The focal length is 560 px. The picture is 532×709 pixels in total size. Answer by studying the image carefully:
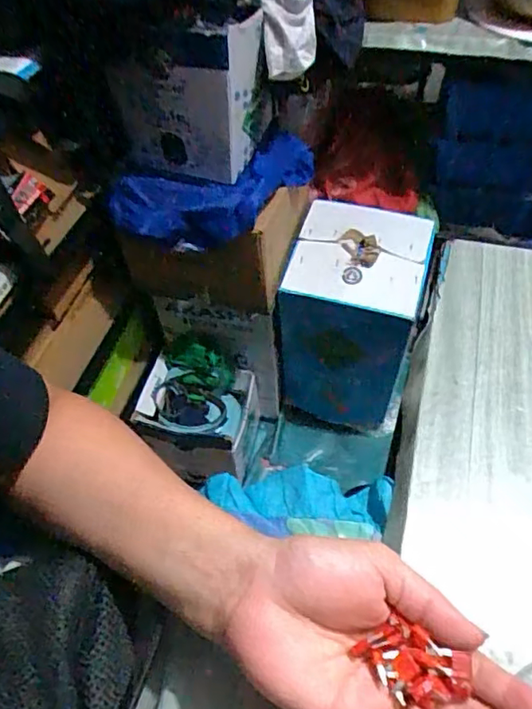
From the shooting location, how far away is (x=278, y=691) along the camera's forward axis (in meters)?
0.251

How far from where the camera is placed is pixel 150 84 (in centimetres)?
77.2

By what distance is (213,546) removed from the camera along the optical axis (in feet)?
0.952

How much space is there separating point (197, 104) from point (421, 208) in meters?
0.539

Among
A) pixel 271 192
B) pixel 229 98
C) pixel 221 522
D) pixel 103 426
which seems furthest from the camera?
pixel 271 192

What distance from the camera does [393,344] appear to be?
3.515ft

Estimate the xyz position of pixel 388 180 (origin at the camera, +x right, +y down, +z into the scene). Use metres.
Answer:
(0.248, -0.353, 1.141)

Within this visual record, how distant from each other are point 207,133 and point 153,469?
0.628 m

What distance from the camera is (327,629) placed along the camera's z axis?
264 mm

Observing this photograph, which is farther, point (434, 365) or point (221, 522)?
point (434, 365)

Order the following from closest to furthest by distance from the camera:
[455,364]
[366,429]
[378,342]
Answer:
[455,364], [378,342], [366,429]

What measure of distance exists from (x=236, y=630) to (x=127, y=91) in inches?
29.10

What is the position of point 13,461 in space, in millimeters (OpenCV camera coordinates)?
(-160, 68, 355)

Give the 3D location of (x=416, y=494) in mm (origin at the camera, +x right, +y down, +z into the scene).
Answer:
(107, 100, 401)

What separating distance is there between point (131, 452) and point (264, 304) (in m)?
0.686

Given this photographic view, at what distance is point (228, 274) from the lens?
99.7cm

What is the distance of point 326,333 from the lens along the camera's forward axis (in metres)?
1.099

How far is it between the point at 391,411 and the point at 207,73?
842mm

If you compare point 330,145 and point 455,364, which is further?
point 330,145

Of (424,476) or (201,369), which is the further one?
(201,369)

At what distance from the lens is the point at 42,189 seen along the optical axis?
73.9 cm

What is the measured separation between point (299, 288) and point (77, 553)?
29.14 inches

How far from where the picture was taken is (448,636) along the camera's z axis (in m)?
0.260
